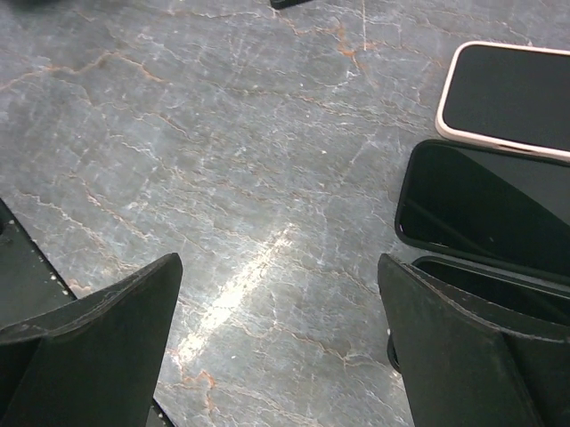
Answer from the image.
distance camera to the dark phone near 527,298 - 0.204 meters
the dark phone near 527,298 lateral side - Right
